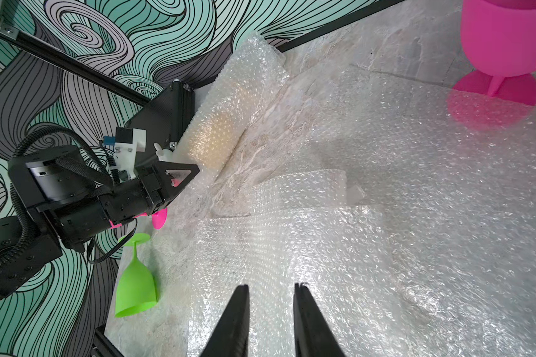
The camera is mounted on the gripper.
The off-center distance of the upright magenta goblet at <510, 33> from the gripper centerline is 15.5 cm right.
Along where the gripper points, the separation between its tips and the upright magenta goblet at <510, 33> is 9.7 cm.
Judging by the wrist camera, the tool tip reaches alignment with the upright magenta goblet at <510, 33> by moving up.
